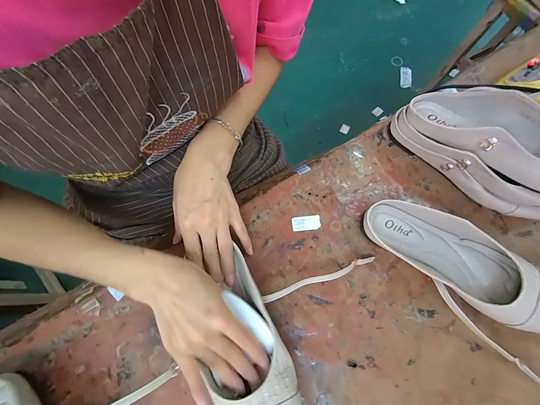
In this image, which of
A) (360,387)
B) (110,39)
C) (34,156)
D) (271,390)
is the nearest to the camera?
(110,39)

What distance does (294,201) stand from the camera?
1.192 ft

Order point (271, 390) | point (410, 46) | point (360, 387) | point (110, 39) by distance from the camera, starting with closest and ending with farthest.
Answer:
point (110, 39) → point (271, 390) → point (360, 387) → point (410, 46)

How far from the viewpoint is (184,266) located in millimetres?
265

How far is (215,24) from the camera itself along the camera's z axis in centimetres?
20.3

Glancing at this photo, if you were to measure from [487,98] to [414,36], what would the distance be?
154.4cm

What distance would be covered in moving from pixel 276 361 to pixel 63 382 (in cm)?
25.8

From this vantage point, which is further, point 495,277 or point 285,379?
point 495,277

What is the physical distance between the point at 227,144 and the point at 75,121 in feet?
0.523

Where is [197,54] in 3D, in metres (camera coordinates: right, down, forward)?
(-0.063, -0.128, 0.214)

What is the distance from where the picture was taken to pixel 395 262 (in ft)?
1.097

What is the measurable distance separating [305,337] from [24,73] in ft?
1.116

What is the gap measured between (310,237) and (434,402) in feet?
0.761

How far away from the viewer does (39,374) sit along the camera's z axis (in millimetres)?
295

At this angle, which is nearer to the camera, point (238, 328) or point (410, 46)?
point (238, 328)

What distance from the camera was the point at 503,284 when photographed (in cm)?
31.1

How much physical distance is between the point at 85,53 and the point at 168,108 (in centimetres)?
9.3

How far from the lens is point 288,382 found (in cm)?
26.0

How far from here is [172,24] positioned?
0.616ft

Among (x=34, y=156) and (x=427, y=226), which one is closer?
(x=34, y=156)

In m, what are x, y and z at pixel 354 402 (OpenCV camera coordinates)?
(0.097, 0.230, 0.284)

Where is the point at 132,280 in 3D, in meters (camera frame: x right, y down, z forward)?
(-0.142, 0.081, 0.255)

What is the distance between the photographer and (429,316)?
1.024 feet
